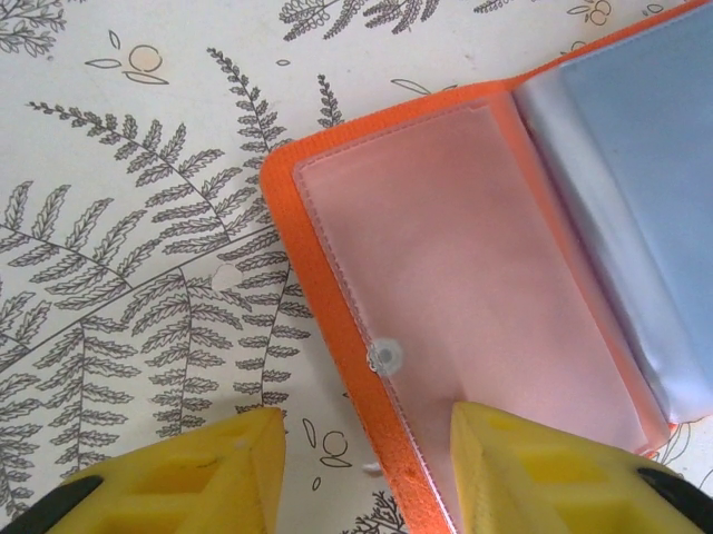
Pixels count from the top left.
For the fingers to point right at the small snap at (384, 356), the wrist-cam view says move up.
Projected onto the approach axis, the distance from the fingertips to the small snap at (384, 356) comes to 9 mm.
